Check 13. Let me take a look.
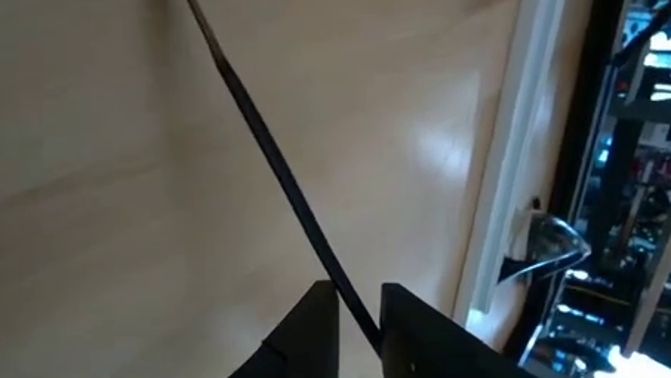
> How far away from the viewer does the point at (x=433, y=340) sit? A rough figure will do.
7 centimetres
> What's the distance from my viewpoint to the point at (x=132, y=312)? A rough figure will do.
12 centimetres
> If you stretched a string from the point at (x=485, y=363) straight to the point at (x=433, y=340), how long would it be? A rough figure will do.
1 centimetre
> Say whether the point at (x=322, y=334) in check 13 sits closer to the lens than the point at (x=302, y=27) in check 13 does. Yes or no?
yes
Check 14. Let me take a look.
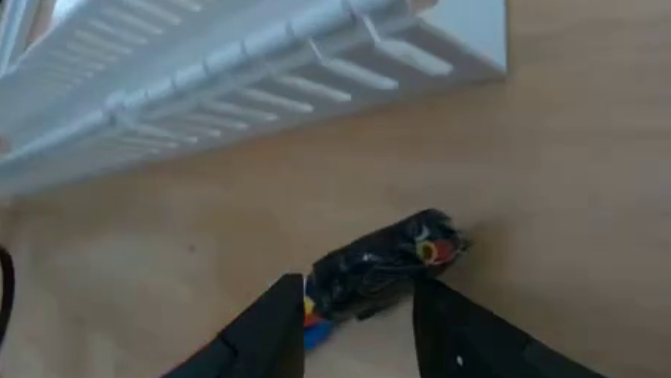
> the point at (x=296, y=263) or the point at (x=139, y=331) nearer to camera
the point at (x=296, y=263)
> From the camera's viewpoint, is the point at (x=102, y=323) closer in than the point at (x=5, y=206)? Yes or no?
yes
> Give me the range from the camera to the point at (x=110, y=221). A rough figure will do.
26 centimetres
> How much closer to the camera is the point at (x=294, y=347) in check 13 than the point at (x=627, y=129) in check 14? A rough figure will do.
3 centimetres
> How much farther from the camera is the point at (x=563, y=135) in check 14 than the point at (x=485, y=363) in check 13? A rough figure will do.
4 centimetres
